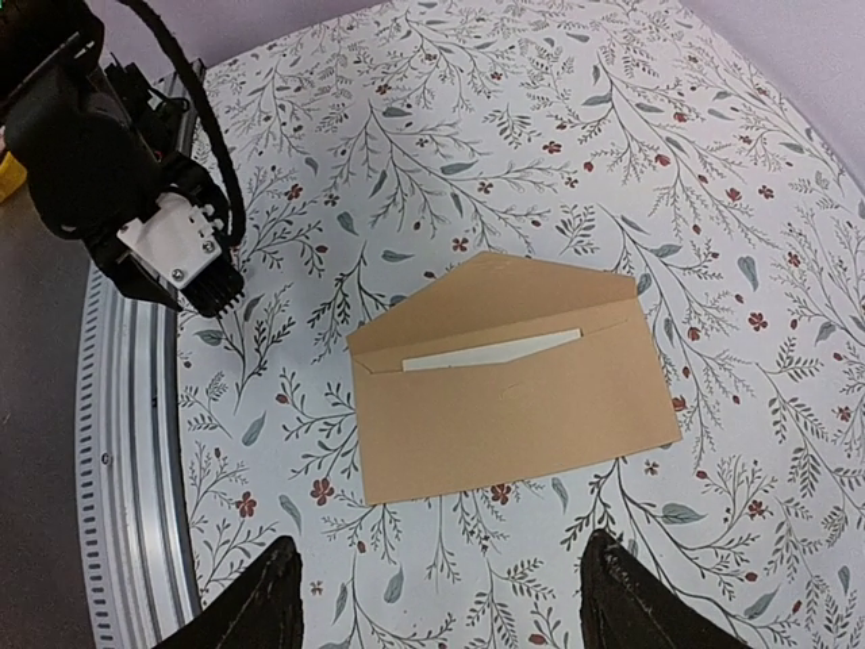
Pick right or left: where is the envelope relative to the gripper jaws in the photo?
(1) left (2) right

(2)

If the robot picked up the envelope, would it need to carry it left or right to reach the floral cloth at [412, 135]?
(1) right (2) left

(2)

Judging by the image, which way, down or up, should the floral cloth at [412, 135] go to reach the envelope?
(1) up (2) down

(2)

